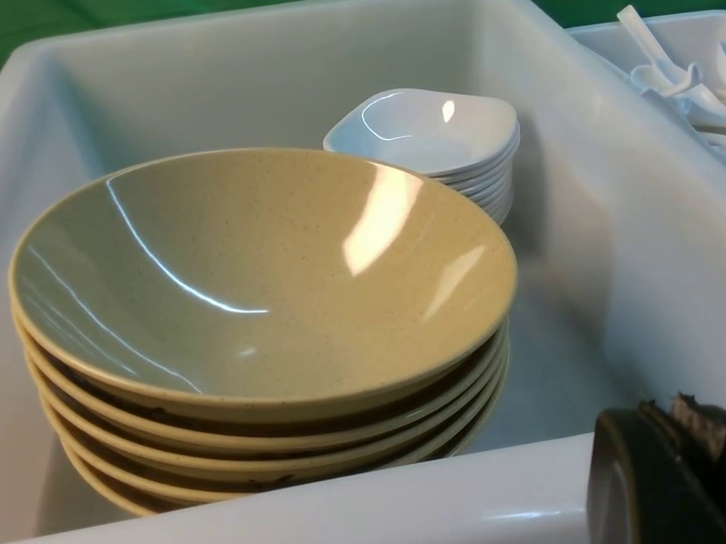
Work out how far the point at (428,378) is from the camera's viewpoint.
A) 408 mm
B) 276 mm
B
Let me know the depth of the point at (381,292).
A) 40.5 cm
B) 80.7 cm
A
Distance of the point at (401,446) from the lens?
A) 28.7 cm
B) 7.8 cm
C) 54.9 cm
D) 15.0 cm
A
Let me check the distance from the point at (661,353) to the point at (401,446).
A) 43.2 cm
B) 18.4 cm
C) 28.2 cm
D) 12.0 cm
B
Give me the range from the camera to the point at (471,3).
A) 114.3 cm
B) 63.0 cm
B
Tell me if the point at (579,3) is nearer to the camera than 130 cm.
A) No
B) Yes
B
